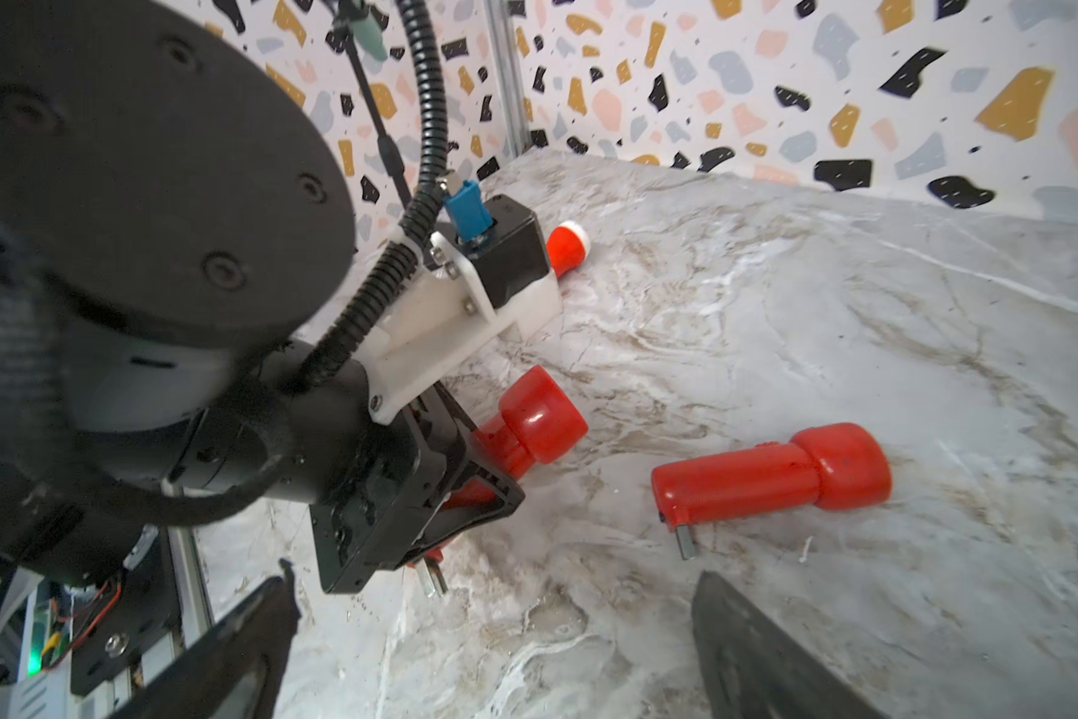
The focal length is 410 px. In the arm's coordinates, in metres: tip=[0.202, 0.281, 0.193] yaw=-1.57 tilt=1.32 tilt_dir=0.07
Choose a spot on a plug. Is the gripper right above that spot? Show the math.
Plug: at (432, 577)
Going straight down, the gripper lands: below the image
Gap right in the image ~ -0.064 m
Gap up in the image ~ 0.058 m
Image right, in the arm's axes = (cos(yaw), sin(yaw)) = (cos(-1.57), sin(-1.57)) = (0.001, -1.000)
Image up, in the arm's axes = (-sin(yaw), cos(yaw)) = (1.000, 0.001)
Move = gap right * image right + gap up * image up = -0.064 * (0.001, -1.000) + 0.058 * (1.000, 0.001) = (0.058, 0.064) m
Goal = tip + move = (0.202, 0.281) + (0.058, 0.064) = (0.260, 0.345) m
Distance to move = sqrt(0.058**2 + 0.064**2) = 0.086 m
Lined up (within 0.02 m)? 0.086 >= 0.02, so no
